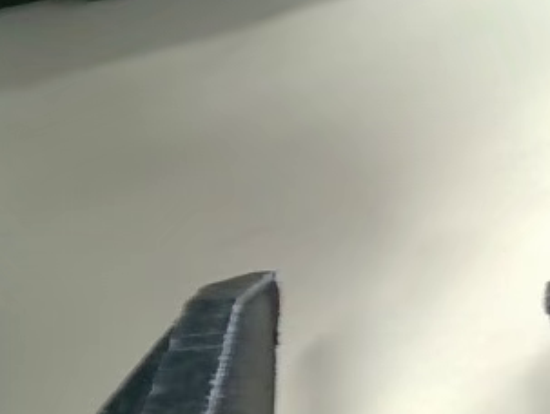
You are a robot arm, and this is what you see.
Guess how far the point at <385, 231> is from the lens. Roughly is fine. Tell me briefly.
The camera is separated from the point at <385, 231> by 14cm.
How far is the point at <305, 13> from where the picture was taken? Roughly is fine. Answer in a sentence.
From where the picture was taken, the point at <305, 13> is about 16cm away.
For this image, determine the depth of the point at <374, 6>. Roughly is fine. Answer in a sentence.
The distance between the camera and the point at <374, 6> comes out to 17cm.
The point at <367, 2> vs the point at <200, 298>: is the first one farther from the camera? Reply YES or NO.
YES
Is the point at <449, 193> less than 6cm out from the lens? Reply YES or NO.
NO
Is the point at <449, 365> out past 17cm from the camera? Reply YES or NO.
NO
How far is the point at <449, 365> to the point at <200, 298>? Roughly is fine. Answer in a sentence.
A straight line from the point at <449, 365> to the point at <200, 298> would be 6cm long.
